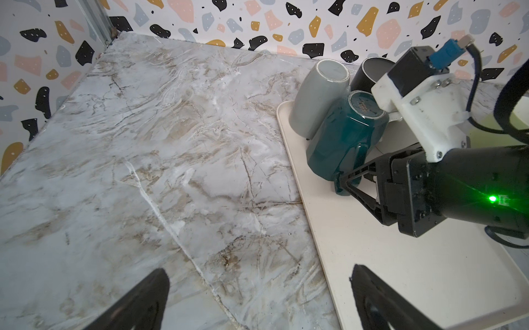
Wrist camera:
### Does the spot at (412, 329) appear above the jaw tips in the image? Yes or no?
No

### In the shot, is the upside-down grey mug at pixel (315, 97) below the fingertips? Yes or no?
No

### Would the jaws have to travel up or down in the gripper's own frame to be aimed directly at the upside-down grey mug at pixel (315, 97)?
up

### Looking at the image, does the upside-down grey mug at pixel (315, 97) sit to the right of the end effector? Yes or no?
Yes

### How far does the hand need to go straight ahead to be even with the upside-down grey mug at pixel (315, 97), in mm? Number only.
236

